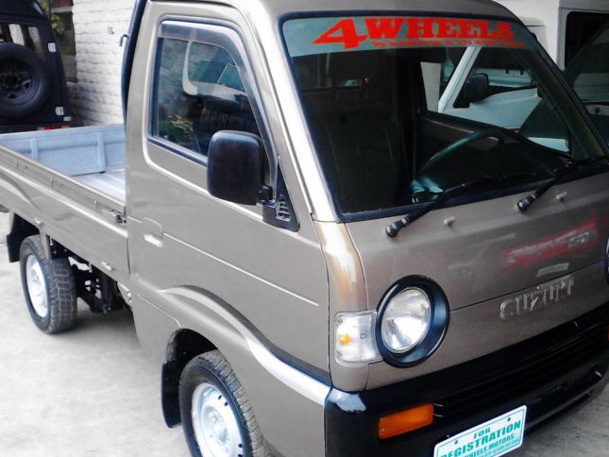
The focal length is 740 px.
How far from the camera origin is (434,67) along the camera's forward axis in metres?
3.27

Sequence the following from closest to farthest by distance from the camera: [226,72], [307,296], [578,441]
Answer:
[307,296]
[226,72]
[578,441]

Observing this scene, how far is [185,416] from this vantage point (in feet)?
9.87

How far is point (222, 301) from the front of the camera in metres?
2.66

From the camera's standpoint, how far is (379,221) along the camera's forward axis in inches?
88.8

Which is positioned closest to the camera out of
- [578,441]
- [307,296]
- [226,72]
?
[307,296]

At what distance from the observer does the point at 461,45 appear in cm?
283

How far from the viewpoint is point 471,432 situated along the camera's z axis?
2355 millimetres

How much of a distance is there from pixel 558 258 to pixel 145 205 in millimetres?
1646

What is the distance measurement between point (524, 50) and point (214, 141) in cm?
153

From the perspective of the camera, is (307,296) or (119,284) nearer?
(307,296)

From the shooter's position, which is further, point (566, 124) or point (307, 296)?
point (566, 124)

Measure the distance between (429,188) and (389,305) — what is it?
575 millimetres

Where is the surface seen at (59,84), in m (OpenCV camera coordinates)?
(-2.91, -1.72, 8.96)

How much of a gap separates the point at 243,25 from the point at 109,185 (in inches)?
102

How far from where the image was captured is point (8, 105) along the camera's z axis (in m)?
8.21

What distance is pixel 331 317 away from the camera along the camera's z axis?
2171 mm

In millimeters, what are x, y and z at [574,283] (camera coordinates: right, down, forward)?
(972, 199, 2626)

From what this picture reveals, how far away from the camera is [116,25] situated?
29.6 ft

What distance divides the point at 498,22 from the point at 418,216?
47.6 inches

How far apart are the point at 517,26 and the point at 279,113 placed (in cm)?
133

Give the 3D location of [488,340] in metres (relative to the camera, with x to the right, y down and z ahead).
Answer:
(0.60, 0.37, 2.40)
